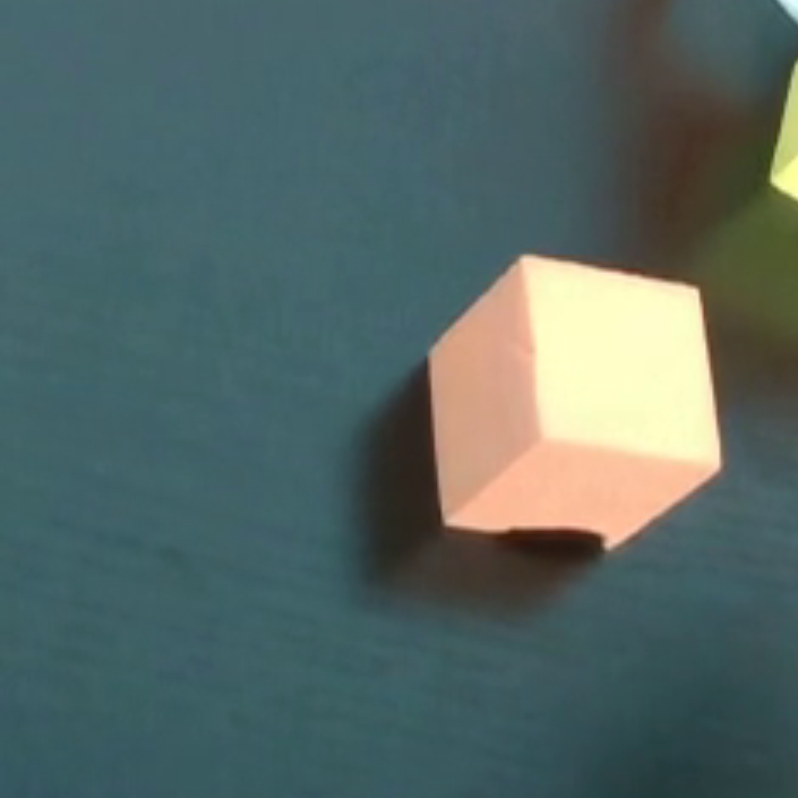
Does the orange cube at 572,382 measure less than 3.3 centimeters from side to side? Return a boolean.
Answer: False
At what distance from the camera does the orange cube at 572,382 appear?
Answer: 34.7 centimeters.
